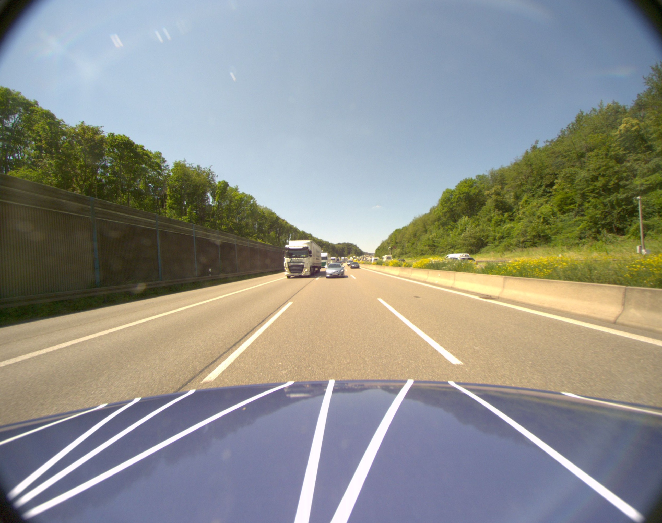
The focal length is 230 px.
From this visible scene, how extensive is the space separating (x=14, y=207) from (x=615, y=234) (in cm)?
5352

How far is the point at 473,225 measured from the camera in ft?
190

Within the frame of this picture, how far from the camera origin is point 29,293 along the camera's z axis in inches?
344

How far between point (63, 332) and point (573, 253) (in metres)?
42.6

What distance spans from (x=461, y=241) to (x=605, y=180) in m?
28.8

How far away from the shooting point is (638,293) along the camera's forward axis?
5117mm

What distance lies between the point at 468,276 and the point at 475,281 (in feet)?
1.94

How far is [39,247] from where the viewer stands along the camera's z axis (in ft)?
30.0

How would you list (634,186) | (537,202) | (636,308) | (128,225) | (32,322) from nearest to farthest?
(636,308) < (32,322) < (128,225) < (634,186) < (537,202)

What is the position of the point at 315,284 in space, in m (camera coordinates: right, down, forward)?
(-1.27, 1.50, 17.45)

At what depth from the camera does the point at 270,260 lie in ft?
131

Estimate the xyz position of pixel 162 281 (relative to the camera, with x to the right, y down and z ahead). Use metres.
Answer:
(-10.79, 1.08, 14.75)

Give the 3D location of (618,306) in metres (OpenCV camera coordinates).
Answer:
(6.17, 0.92, 5.01)

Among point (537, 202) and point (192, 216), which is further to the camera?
point (192, 216)

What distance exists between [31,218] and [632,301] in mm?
18399

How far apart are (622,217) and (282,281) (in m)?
40.8

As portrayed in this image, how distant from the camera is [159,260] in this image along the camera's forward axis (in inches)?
604

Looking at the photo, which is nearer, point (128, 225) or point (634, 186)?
point (128, 225)

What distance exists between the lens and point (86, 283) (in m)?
10.7

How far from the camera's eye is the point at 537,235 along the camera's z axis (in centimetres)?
3879

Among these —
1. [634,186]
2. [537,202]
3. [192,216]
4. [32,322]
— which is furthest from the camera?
[192,216]

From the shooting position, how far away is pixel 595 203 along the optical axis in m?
30.2

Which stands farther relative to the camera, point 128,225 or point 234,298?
point 128,225
